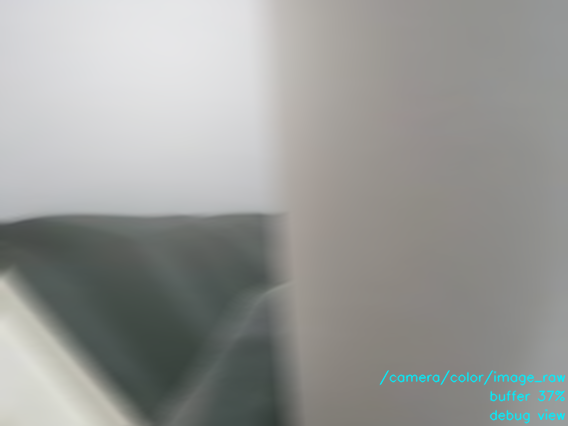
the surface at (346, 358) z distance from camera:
54 mm
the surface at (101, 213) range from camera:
615 mm
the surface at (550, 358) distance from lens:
50 mm
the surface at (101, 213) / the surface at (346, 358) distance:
584 mm
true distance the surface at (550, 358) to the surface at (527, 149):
16 mm
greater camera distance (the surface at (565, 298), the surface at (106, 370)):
The surface at (106, 370)
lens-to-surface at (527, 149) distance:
49 mm
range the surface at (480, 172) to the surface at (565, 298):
12 mm
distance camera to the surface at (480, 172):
51 mm
